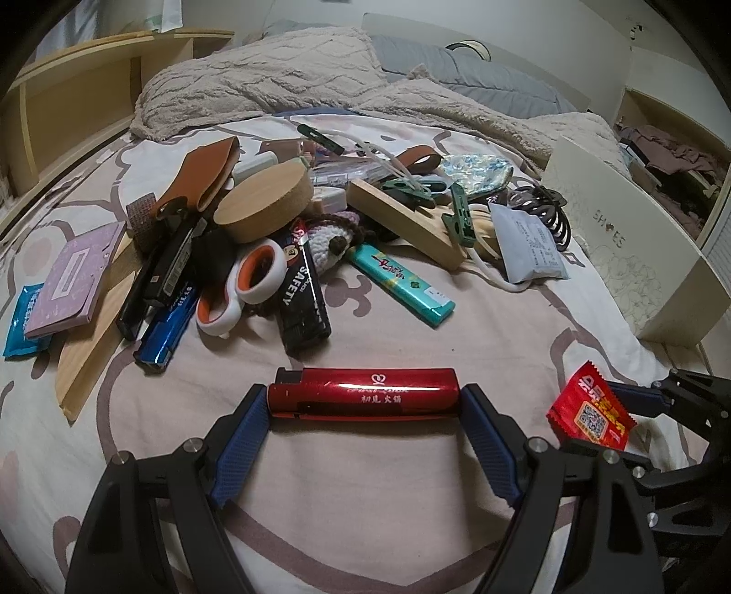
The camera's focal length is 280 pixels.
In three-dimensional space, how far apart are the packet at (x=591, y=411) and the wooden block at (x=406, y=224)?
172 millimeters
What is the direct line distance between the red lighter at (x=365, y=393) and the teal lighter at (x=399, y=283)?
80 millimeters
Which is the more faraway one, the round wooden lid at (x=265, y=201) or the teal lighter at (x=399, y=283)?
the teal lighter
Which is nearest the camera out of the black lighter at (x=304, y=302) and the wooden block at (x=406, y=224)?
the black lighter
